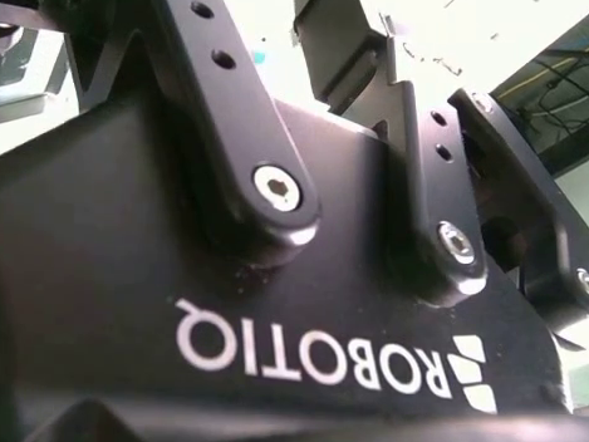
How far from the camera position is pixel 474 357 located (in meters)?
0.089

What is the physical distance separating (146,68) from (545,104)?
181.2cm

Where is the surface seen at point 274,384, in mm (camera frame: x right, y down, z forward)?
(-3, 22, 65)

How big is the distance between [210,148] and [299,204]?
0.016 metres

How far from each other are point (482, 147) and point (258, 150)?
8.4 centimetres

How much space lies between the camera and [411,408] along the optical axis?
2.94 inches

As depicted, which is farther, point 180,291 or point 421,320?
point 421,320

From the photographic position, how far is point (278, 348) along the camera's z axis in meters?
0.069

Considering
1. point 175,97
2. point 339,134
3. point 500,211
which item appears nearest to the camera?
point 175,97

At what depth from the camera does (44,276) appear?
5.8 centimetres

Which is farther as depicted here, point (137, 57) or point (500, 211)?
point (500, 211)

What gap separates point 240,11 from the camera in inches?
6.09

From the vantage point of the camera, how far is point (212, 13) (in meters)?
0.094

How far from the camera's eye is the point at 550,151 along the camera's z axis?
1707 millimetres

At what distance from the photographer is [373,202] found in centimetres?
9.8

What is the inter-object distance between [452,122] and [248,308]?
0.250ft

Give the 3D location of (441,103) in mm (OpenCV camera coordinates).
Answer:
(35, -29, 124)

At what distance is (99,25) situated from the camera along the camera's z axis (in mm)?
116

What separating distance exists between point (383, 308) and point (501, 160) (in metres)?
0.072

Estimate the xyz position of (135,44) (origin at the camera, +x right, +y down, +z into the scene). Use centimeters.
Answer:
(-3.1, -3.5, 9.5)

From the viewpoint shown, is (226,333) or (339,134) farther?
(339,134)

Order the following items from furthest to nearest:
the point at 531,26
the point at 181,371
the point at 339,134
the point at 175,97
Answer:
the point at 531,26 → the point at 339,134 → the point at 175,97 → the point at 181,371

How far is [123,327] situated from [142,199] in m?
0.020
